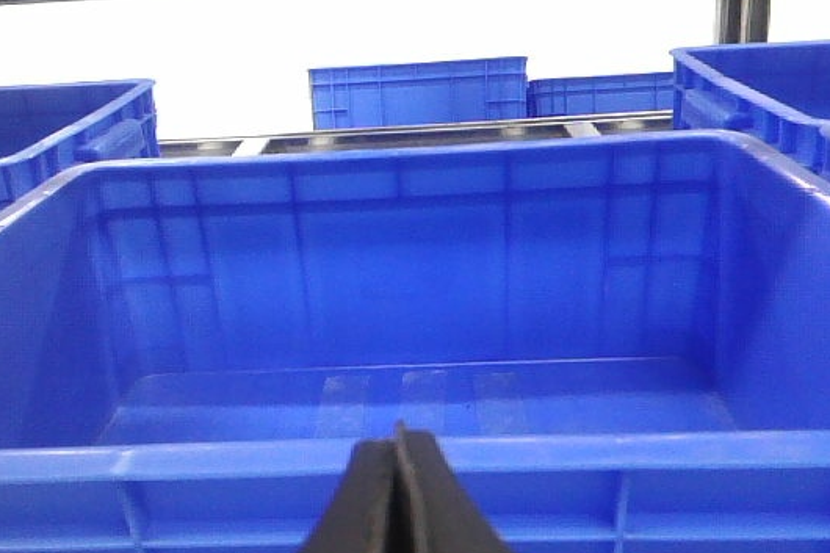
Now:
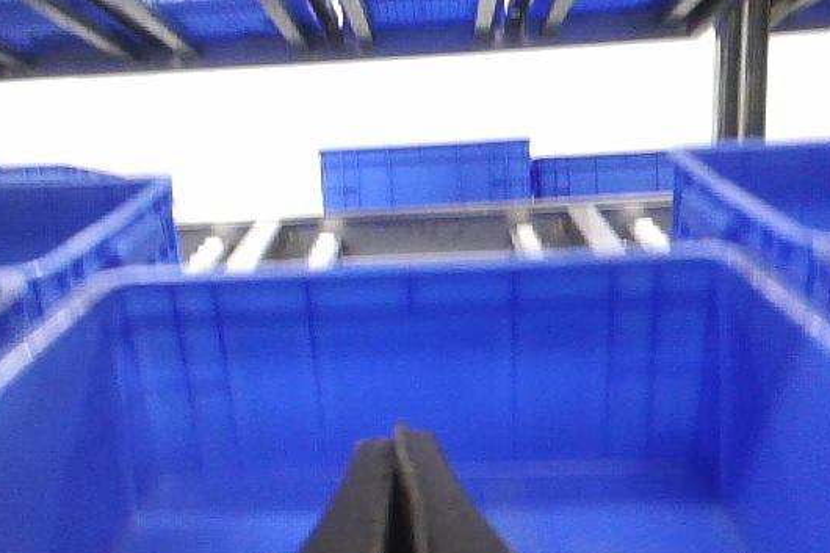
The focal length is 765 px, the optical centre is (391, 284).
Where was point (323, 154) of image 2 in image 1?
[312, 73]
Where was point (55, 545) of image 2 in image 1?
[32, 429]
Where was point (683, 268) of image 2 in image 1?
[685, 151]
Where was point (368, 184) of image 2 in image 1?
[360, 105]
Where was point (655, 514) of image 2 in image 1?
[649, 404]
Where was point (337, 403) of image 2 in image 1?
[324, 297]
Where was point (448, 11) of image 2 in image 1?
out of view
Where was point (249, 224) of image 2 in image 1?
[237, 143]
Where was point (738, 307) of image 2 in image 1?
[741, 186]
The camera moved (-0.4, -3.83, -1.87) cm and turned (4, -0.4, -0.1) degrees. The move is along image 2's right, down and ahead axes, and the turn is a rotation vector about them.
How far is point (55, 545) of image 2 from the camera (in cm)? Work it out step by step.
Same point in image 1: (32, 429)
Lens distortion: small
Corrected for the turn = (32, 429) rotated by (-4, 0.4, 0.1) degrees = (33, 484)
Parallax in y = 484 − 545 = -61 px
Pixels from centre = 484 − 284 = 200 px
Depth = (focal length × move down − pixels from centre × move ahead) / parallax = (765 × (-3.83) − 200 × (-1.87)) / (-61) = (-2929.95 − (-374)) / (-61) = -2555.95 / (-61) = 41.9 cm
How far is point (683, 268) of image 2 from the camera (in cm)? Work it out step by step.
Same point in image 1: (685, 151)
Lens distortion: small
Corrected for the turn = (685, 151) rotated by (-4, 0.4, 0.1) degrees = (688, 206)
Parallax in y = 206 − 268 = -62 px
Pixels from centre = 206 − 284 = -78 px
Depth = (focal length × move down − pixels from centre × move ahead) / parallax = (765 × (-3.83) − (-78) × (-1.87)) / (-62) = (-2929.95 − 145.86) / (-62) = -3075.81 / (-62) = 49.6 cm
